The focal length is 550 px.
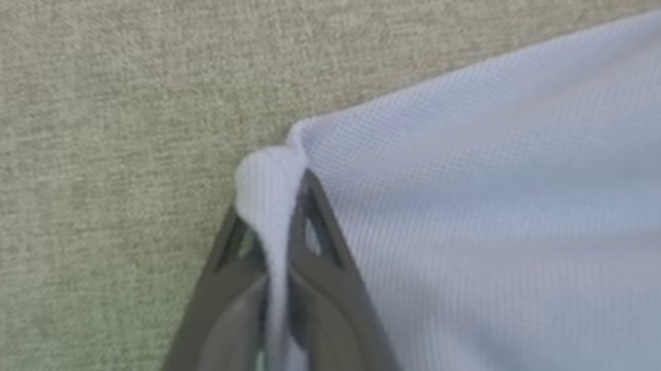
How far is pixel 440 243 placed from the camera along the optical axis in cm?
10.6

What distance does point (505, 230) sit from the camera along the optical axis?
0.11 m

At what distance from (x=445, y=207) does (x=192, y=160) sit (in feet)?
0.16

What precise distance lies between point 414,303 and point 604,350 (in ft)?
0.11

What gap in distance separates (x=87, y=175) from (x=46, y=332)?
0.103ft

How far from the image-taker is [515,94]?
10.7 centimetres

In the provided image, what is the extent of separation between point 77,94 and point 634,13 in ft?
0.36

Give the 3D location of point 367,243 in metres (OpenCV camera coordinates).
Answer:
(0.007, 0.011, 0.105)

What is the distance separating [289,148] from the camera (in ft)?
0.32

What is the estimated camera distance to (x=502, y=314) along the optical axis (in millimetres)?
102

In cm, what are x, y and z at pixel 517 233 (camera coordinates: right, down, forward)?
(3.5, 0.9, 10.8)

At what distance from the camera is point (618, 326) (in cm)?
10.4

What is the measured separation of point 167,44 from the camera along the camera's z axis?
0.10 meters

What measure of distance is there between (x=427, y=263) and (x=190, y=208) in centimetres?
4.5

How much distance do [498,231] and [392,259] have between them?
0.069ft

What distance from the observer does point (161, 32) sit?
0.340 feet

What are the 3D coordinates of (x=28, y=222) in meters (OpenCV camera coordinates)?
(-0.060, 0.007, 0.101)

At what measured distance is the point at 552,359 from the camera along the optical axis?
0.339 ft
